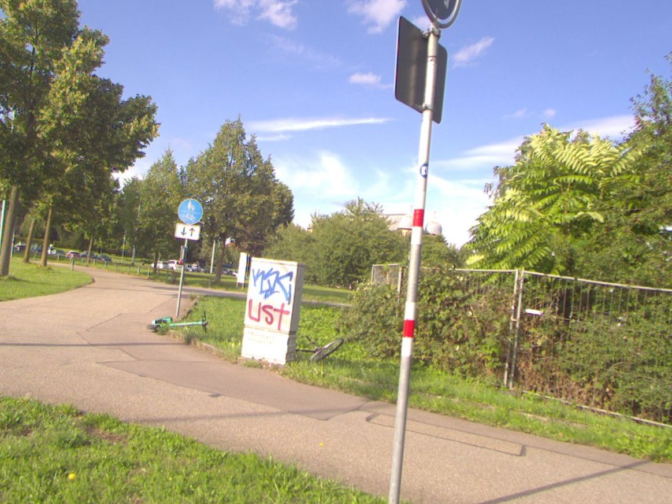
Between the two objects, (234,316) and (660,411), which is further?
(234,316)

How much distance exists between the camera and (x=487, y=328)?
35.8 feet

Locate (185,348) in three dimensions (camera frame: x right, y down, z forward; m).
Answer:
(-2.46, 1.51, 9.06)

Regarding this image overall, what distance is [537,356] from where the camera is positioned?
366 inches

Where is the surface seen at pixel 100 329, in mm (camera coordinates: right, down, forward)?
(-4340, 1371, 10083)

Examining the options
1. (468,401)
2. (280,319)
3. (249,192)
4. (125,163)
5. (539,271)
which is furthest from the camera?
(249,192)

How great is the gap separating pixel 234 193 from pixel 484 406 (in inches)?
938

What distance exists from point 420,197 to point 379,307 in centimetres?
871

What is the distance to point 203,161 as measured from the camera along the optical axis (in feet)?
96.7

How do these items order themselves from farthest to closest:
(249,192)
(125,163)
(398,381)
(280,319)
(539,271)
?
(249,192) > (125,163) > (539,271) > (280,319) > (398,381)

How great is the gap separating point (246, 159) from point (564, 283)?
21.9 meters

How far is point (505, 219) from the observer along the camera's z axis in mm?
10587

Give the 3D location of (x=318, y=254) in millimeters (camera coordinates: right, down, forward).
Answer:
(-2029, 242, 62240)

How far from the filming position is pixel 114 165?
16.9 m

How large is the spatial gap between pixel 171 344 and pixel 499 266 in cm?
589

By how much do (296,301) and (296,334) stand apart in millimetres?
487

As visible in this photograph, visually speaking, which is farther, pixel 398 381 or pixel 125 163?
pixel 125 163

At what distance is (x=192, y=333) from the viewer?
9.80 m

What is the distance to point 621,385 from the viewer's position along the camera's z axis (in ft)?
28.3

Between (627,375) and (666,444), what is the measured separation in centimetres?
232

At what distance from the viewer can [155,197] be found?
38.6 meters

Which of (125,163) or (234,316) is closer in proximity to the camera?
(234,316)

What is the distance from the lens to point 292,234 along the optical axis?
240 feet
